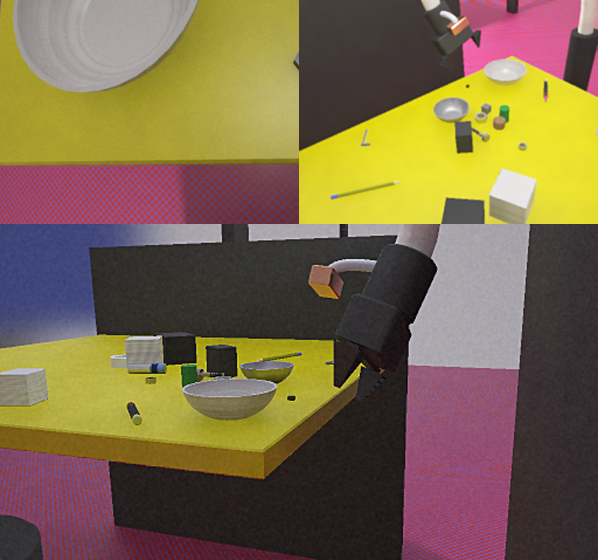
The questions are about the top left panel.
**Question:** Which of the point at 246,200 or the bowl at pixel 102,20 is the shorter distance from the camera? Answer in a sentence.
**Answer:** In the comparison between the point at 246,200 and the bowl at pixel 102,20, the closer to the camera is the bowl at pixel 102,20.

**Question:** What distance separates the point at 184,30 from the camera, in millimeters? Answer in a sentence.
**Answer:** Looking through the camera, the point at 184,30 is about 124 millimeters away.

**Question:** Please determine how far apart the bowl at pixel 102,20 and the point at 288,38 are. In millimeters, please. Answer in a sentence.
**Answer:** The vector from the bowl at pixel 102,20 to the point at 288,38 has a length of 111 millimeters.

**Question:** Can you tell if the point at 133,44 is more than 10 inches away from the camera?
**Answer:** no

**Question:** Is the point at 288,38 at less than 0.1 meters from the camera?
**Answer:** no

